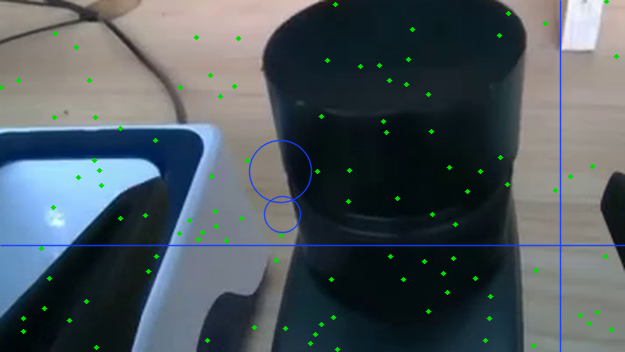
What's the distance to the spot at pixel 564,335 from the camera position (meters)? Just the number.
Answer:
0.160
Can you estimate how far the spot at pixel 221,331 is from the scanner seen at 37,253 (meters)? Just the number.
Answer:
0.056
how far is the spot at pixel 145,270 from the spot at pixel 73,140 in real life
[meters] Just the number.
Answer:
0.096
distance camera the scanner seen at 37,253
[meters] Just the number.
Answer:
0.162
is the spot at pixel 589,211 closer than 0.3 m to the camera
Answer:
yes
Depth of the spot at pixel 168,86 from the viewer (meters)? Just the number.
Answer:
0.329
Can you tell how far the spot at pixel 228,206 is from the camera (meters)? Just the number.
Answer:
0.177
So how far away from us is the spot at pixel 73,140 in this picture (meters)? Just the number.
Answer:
0.185
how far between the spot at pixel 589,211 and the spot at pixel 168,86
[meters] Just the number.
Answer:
0.233
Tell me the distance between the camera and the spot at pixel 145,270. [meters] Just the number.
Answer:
0.105
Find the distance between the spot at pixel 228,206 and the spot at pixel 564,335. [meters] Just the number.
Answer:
0.108
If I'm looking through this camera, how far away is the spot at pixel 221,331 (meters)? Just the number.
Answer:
0.168
